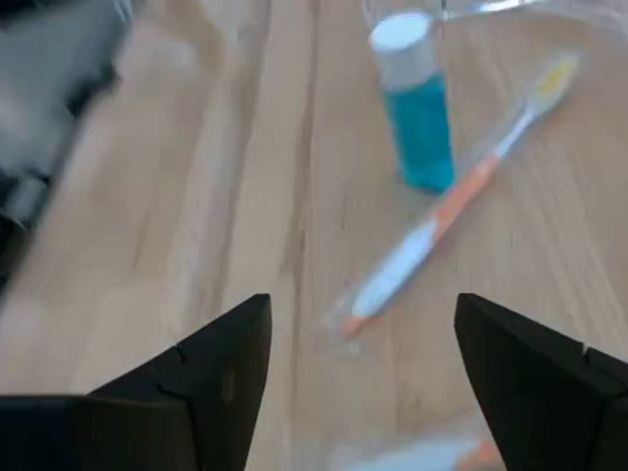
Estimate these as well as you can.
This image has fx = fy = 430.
Q1. How far past the fingertips, in the pointing direction, is the toothbrush at (452,216)?
A) 10.1 centimeters B) 18.0 centimeters C) 32.3 centimeters
A1. A

